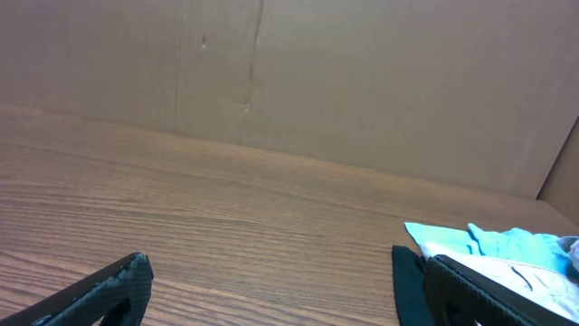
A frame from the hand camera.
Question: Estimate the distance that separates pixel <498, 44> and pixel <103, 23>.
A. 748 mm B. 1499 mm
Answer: A. 748 mm

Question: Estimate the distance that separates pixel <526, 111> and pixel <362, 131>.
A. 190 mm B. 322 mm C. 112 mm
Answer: B. 322 mm

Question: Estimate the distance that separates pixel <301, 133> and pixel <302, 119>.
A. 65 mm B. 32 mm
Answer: B. 32 mm

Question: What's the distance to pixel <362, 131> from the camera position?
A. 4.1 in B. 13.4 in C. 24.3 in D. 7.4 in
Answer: C. 24.3 in

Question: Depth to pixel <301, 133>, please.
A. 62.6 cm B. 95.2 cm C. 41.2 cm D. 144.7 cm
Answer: A. 62.6 cm

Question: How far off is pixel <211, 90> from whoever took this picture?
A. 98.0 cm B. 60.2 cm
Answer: B. 60.2 cm

